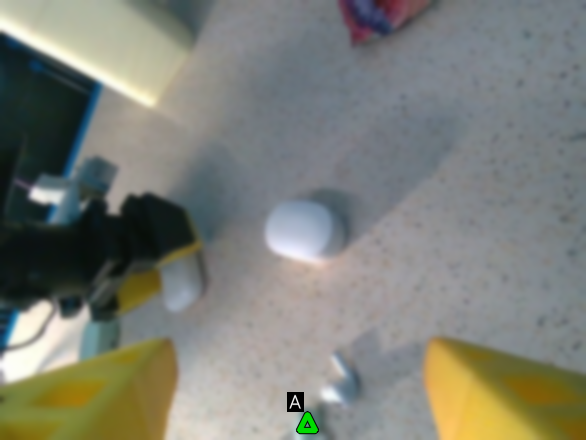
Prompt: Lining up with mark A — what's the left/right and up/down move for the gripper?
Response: right 6 millimeters; down 139 millimeters

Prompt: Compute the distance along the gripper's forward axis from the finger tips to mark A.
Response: approximately 77 millimeters

